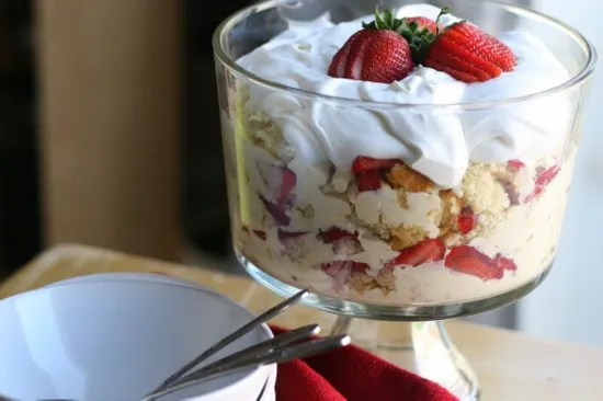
### What would a ruler say the red strawberry piece at (469, 54) is, lengthwise? Report lengths in inches.
1.9

